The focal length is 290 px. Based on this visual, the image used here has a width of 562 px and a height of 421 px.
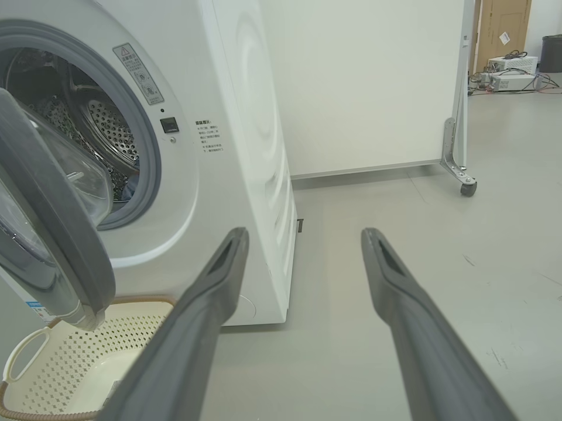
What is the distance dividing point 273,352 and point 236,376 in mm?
87

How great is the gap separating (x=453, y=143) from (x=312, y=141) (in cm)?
52.0

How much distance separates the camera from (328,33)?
0.896 meters

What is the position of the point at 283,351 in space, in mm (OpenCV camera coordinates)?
(5, 300, 591)

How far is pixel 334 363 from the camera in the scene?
548 millimetres

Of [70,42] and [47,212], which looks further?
[70,42]

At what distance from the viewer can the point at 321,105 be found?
3.303 feet

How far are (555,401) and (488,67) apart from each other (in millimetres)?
2962

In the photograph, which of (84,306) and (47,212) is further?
(84,306)

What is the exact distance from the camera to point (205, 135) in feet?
1.357

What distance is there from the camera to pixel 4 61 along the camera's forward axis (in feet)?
1.452

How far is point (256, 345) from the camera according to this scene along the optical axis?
2.018 feet

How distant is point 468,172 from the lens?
1.121 metres

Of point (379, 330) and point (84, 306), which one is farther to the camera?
point (379, 330)

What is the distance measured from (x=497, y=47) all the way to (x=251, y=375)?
3.258 metres

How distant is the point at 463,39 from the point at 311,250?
795mm

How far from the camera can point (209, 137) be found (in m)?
0.415

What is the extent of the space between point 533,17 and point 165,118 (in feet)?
11.090

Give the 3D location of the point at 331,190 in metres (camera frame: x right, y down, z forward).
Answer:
(0.205, -0.085, 1.190)

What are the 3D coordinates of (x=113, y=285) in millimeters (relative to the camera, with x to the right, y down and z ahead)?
(-180, 80, 309)

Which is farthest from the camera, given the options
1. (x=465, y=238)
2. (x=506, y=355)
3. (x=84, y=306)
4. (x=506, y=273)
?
(x=465, y=238)

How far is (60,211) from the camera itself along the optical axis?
0.815ft

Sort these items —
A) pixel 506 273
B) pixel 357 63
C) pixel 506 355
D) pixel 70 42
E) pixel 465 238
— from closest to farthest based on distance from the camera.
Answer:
pixel 70 42, pixel 506 355, pixel 506 273, pixel 465 238, pixel 357 63
